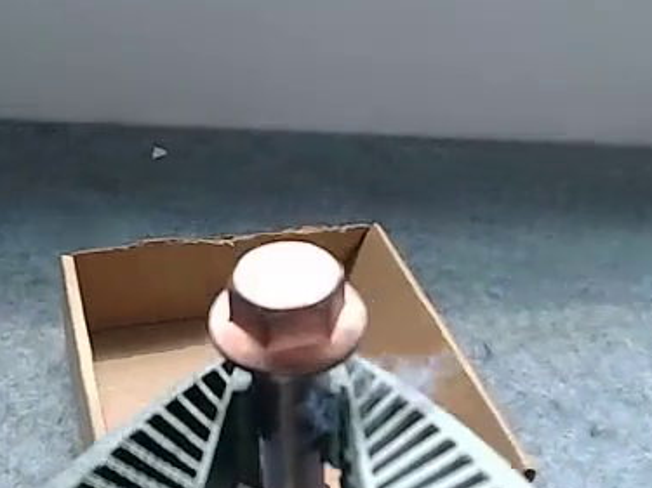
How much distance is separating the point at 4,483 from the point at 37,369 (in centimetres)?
5.8

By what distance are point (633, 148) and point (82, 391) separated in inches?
19.10

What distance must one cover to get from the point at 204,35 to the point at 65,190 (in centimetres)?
12.8

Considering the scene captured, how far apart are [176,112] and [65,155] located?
7.9 cm

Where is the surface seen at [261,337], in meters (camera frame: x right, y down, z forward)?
(-0.009, 0.013, 0.107)

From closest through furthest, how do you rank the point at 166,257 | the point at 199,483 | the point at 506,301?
the point at 199,483
the point at 166,257
the point at 506,301

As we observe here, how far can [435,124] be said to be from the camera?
1.862 feet

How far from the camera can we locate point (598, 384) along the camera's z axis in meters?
0.408

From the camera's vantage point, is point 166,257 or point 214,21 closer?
point 166,257

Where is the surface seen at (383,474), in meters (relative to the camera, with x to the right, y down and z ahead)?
(0.007, 0.029, 0.098)

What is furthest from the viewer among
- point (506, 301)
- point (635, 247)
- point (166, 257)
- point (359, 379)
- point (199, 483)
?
point (635, 247)

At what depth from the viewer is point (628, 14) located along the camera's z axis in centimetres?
54.1

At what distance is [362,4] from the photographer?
49.4cm

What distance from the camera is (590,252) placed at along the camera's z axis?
19.69 inches

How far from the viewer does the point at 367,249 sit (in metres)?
0.392

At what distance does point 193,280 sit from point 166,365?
0.136ft

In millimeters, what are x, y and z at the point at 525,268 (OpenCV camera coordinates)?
(120, 15, 474)

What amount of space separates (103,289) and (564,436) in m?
0.227

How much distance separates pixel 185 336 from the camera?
1.235 ft

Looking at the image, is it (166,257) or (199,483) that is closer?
(199,483)

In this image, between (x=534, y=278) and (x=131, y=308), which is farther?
(x=534, y=278)

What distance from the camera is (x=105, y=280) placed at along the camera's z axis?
34.9 cm

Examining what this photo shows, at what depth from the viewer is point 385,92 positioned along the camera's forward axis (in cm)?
54.0
